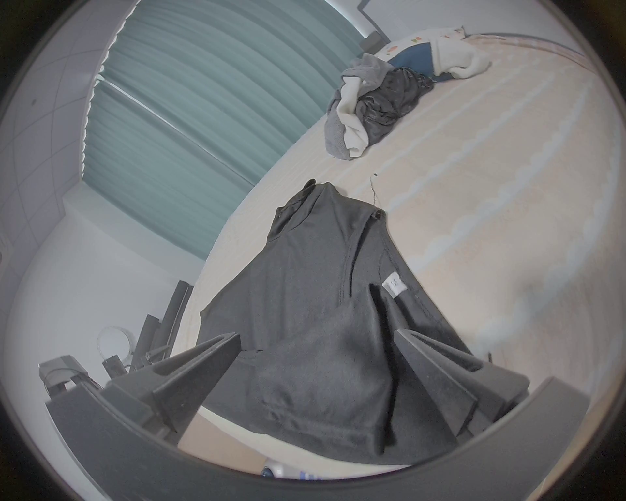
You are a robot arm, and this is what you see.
Q: Report the depth value at the point at column 443, row 169. A rough figure will do.
A: 6 inches
Q: What is the Euclidean distance between the point at column 258, row 125 and the point at column 399, row 232? A rough figure will do.
A: 63 inches
Q: Distance of the point at column 382, row 237 relative to the point at column 443, row 169? A rough figure will do.
A: 4 inches
Q: Give the depth of the point at column 258, row 125 relative to the camera. A rough figure will do.
A: 48 inches
Q: What distance is the point at column 329, row 336 from the camera at? A rough figure will do.
A: 6 inches
Q: How far are the point at column 329, row 336 and the point at column 431, row 182 from each other? A rough figure will do.
A: 7 inches
Q: The point at column 308, row 374 or the point at column 382, row 237, which one's closer?
A: The point at column 308, row 374
